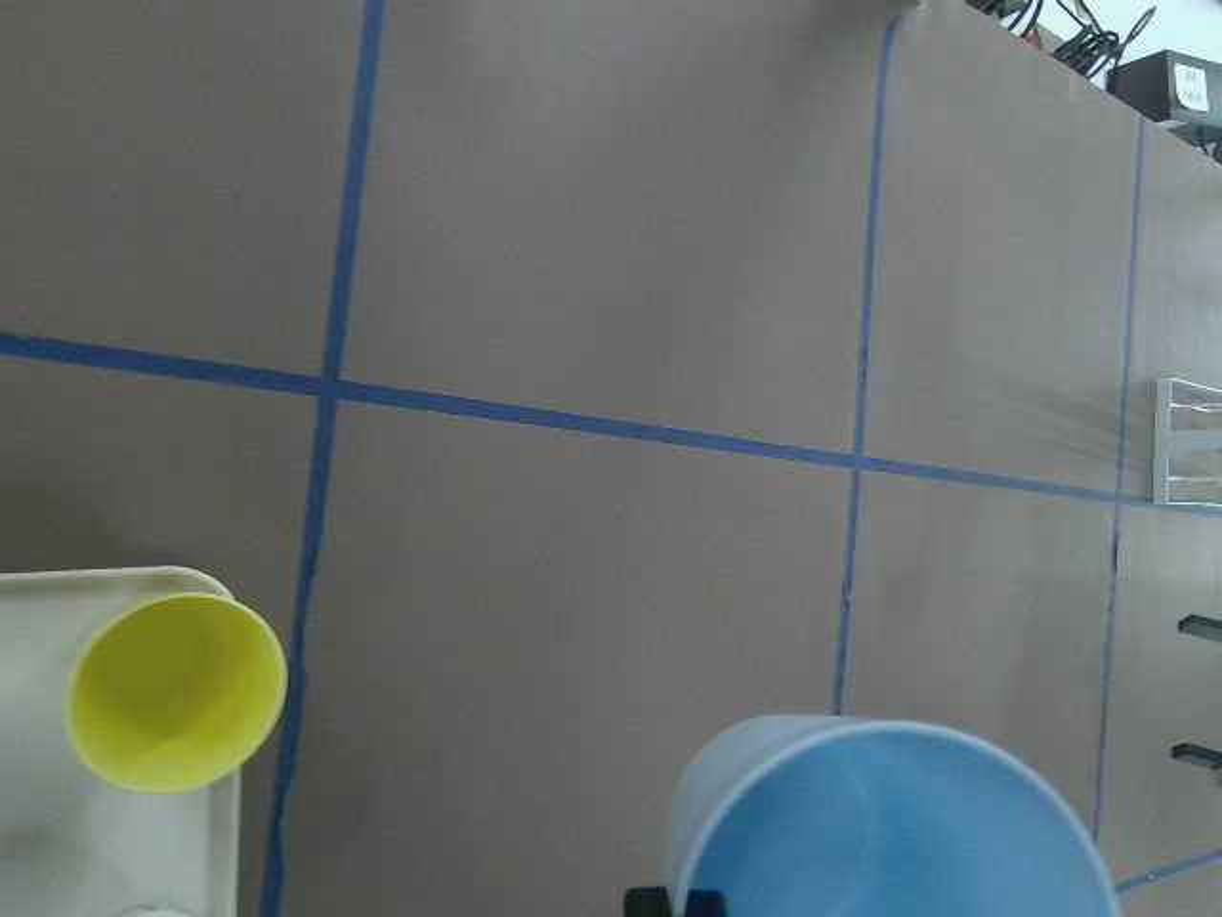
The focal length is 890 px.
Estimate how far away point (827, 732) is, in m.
0.224
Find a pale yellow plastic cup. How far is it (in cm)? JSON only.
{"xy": [176, 692], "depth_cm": 40.8}
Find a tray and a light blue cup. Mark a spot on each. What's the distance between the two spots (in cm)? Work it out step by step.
Tray: pixel (90, 849), depth ≈ 39.1 cm
Light blue cup: pixel (804, 816), depth ≈ 25.4 cm
Offset across the image ≈ 29.4 cm
Depth offset = 39.1 - 25.4 = 13.7 cm
Straight-line distance = √(offset across the image² + depth offset²) = √(29.4² + 13.7²) = 32.4 cm
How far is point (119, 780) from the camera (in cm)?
32.6
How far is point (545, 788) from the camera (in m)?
0.523
